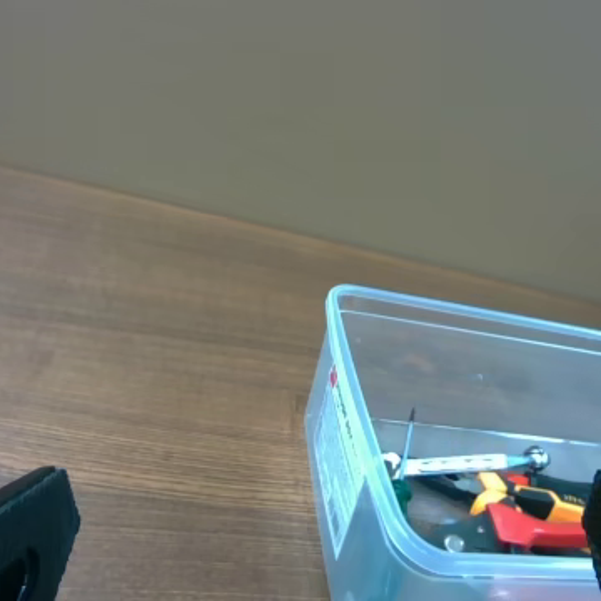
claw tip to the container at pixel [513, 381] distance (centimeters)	31
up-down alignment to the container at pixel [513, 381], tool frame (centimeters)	15 down
